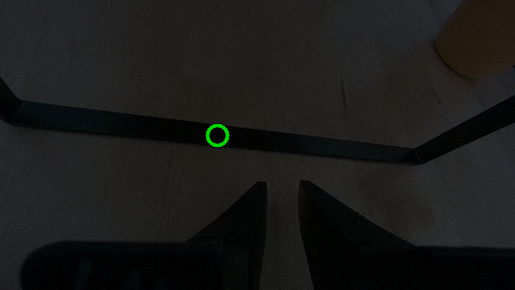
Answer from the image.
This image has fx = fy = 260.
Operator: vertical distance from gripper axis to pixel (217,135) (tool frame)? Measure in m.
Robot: up: 0.018 m
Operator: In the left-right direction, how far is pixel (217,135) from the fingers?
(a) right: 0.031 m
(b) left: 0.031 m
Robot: b
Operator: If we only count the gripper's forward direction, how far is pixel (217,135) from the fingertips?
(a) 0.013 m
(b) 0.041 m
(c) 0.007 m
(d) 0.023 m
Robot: d
